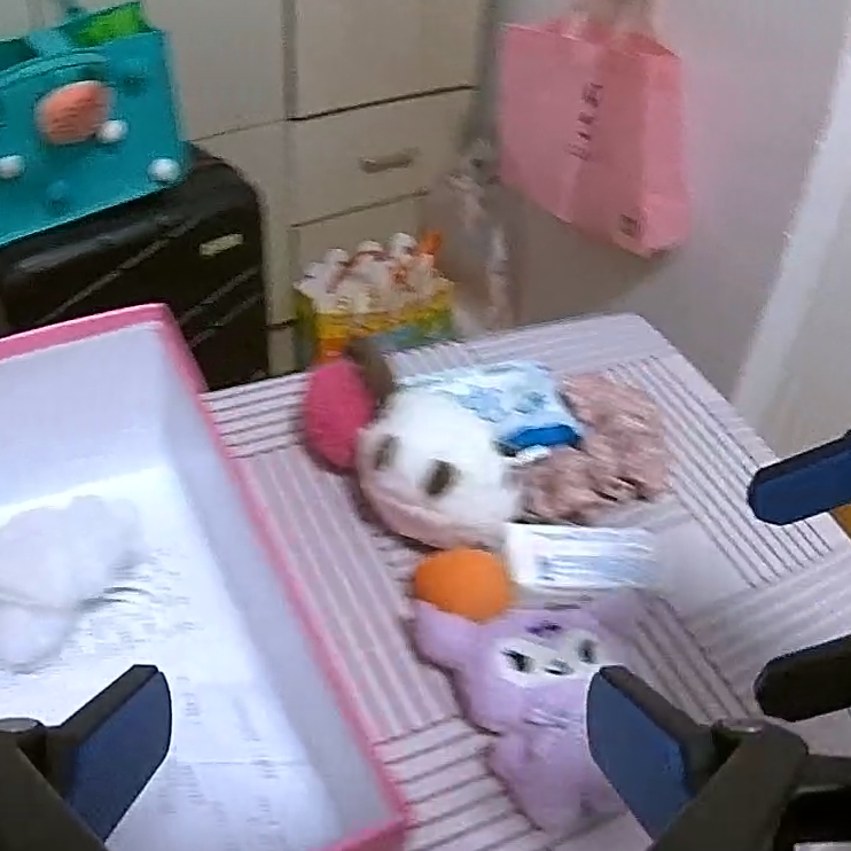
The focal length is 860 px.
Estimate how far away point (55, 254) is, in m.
0.902
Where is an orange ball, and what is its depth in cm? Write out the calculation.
Position in the image: (465, 583)
Edges: (419, 565), (512, 597)
Apparent size = sqrt((512 - 419)^2 + (597 - 565)^2) = 98 px
True size: about 4.7 cm
Distance = focal length * true size / apparent size = 860 * 4.7 / 98 = 41.2 cm
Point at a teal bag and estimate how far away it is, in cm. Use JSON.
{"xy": [31, 132], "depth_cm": 81.4}
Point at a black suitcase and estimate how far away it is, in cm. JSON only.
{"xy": [185, 247], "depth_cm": 98.4}
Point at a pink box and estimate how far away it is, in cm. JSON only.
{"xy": [274, 805], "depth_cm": 34.4}
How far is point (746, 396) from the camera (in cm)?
107.1
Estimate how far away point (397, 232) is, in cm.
145.9
